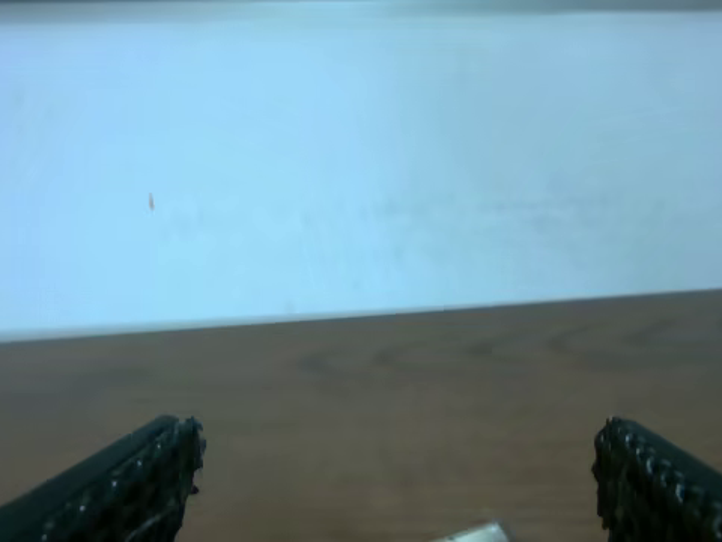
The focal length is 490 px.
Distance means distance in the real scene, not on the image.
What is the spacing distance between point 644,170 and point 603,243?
4.09 inches

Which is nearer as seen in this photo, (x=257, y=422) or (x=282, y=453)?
(x=282, y=453)

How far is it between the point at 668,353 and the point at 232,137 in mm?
554

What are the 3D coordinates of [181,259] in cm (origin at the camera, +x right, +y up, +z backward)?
(-21.6, 1.4, -61.0)

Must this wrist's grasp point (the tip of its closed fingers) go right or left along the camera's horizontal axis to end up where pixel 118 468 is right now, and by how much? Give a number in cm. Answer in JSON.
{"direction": "left", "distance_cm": 4.3}

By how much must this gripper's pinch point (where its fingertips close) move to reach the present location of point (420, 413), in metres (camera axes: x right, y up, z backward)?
(0.051, -0.104, -0.375)

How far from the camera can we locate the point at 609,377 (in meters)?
0.502

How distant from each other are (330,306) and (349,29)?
12.93 inches

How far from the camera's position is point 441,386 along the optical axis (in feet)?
1.661

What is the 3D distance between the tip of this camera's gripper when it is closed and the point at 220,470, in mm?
375

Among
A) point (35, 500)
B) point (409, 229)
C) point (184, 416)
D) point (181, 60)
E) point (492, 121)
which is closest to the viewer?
point (35, 500)

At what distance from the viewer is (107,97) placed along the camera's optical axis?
0.536m

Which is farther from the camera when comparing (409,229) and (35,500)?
(409,229)

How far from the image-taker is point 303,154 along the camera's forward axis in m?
0.566

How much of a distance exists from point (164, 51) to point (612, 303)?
0.624 meters

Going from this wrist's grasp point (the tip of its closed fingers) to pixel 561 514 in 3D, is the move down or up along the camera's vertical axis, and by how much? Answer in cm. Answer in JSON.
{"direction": "down", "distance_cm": 15.1}

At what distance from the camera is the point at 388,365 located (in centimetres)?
54.6

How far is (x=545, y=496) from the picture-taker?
0.373m

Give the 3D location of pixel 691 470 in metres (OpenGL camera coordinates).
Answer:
(0.050, -0.030, -0.069)

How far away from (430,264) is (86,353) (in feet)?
1.407

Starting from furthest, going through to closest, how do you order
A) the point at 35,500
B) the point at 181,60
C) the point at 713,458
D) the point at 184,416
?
the point at 181,60 → the point at 184,416 → the point at 713,458 → the point at 35,500

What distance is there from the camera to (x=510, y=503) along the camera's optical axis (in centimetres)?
37.0

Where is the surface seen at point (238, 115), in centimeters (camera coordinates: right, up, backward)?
(-13.3, 17.1, -54.8)

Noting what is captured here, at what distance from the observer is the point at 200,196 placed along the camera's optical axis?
0.580 m

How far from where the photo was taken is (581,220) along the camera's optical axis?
61.6cm

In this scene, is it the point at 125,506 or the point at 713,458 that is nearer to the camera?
the point at 125,506

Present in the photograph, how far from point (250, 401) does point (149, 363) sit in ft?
0.497
